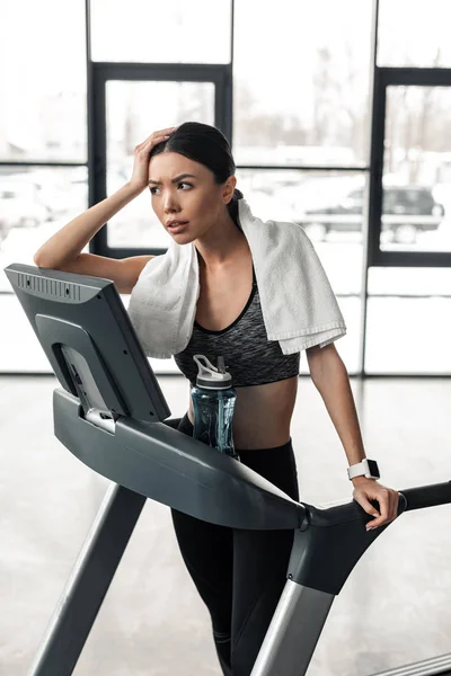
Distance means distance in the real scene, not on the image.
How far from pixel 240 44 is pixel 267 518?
179 inches

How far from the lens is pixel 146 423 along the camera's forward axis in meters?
1.32

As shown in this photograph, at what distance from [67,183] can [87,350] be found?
173 inches

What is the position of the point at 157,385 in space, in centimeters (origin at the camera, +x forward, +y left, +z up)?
(125, 10, -7)

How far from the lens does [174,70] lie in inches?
210

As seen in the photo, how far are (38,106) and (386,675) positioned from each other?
14.6 feet

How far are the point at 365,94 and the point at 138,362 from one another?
14.9 ft

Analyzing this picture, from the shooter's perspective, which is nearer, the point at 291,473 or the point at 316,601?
the point at 316,601

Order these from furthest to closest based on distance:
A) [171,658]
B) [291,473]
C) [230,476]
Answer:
[171,658], [291,473], [230,476]

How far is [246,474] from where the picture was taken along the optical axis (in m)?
1.23

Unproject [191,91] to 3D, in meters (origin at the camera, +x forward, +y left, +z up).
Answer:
(5.39, 0.21, 1.52)

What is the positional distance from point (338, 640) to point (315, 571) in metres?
1.25

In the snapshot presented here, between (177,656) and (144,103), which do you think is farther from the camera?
(144,103)

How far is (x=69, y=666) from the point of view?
158cm

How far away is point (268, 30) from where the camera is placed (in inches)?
207

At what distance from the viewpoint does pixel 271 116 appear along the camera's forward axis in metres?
5.41

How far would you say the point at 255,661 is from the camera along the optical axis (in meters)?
1.38

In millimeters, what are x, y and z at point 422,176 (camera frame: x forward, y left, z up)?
(5527, -1242, 1021)

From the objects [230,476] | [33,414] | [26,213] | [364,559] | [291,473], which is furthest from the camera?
[26,213]

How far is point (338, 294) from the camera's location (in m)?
5.65

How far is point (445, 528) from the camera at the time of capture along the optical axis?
3207 millimetres

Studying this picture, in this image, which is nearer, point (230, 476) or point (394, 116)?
point (230, 476)

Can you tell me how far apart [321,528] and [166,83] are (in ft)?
14.9
